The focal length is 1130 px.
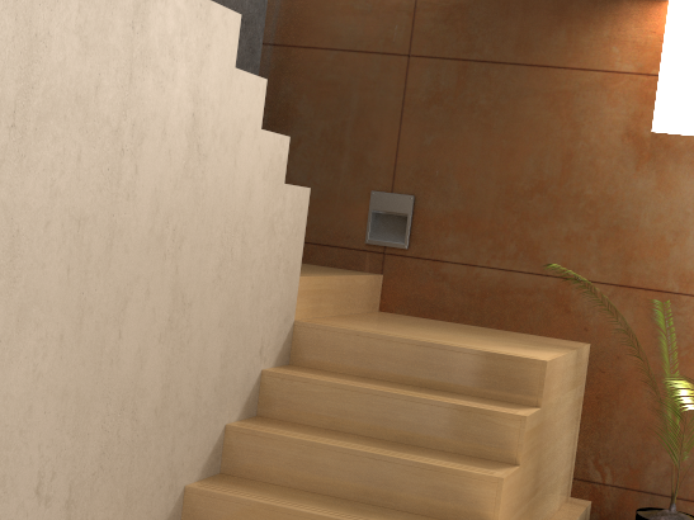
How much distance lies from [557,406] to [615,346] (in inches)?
27.6

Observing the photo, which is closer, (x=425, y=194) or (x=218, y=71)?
(x=218, y=71)

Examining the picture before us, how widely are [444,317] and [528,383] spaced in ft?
3.93

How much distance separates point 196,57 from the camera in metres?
3.61

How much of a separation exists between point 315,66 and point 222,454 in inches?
89.5

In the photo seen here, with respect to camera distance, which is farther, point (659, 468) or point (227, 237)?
point (659, 468)

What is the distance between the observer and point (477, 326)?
210 inches

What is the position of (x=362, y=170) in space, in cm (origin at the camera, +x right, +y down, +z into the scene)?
(8, -44, 555)

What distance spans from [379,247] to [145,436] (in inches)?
84.4

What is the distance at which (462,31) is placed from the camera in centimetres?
537

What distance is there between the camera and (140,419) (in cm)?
358

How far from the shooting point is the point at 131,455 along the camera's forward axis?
356 cm

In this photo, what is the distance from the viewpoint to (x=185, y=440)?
153 inches

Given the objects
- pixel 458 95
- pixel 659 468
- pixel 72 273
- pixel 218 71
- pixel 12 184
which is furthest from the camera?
pixel 458 95

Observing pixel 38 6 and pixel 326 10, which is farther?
pixel 326 10

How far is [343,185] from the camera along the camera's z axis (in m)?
5.59

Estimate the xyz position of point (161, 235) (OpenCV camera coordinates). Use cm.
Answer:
(-57, -8, 356)

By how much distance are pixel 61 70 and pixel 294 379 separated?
1.72m

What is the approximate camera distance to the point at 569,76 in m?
5.18

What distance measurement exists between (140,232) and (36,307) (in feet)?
1.65

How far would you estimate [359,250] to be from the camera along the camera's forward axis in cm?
555

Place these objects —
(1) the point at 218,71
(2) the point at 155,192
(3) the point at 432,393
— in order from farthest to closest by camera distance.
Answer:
(3) the point at 432,393
(1) the point at 218,71
(2) the point at 155,192

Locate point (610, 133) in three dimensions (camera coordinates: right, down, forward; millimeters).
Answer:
(1214, -581, 5107)
